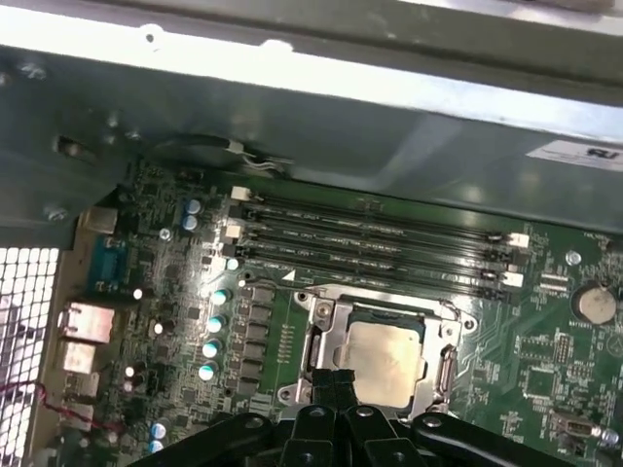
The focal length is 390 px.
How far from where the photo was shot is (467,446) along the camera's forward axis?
0.321 ft

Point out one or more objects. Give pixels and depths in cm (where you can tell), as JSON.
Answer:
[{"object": "cpu", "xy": [386, 359], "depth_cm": 20.6}, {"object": "case wall", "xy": [321, 117]}]

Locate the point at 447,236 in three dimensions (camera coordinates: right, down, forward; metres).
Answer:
(0.077, -0.001, 0.214)

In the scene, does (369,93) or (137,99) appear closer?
(369,93)

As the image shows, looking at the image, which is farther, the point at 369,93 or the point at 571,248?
the point at 571,248

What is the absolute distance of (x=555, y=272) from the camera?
214 millimetres

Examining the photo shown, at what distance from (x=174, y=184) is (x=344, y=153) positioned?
10.9 centimetres

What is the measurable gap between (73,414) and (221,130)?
16.1 centimetres

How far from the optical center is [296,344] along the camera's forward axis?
215 millimetres

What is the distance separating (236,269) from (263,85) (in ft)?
0.514

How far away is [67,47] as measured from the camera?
7.0 cm

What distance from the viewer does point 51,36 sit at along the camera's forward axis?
0.070 m

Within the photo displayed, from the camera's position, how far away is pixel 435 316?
21.0 centimetres

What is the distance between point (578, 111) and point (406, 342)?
0.160m

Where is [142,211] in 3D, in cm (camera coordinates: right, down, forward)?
(-9.4, -1.5, 21.8)

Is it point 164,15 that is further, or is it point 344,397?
point 344,397

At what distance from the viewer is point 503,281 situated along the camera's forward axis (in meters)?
0.200

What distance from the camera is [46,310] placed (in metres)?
0.179
